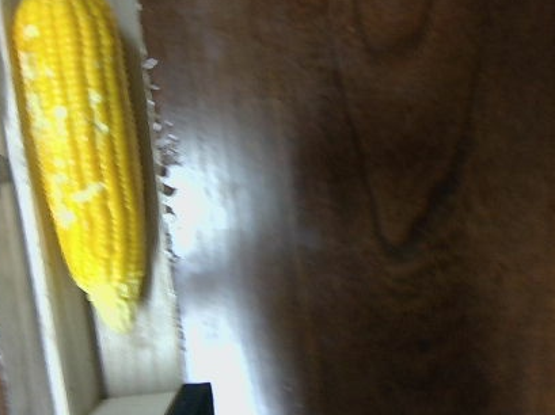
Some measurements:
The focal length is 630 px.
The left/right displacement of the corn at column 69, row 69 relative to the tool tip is 15 centimetres left.
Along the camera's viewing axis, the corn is 30 centimetres out.
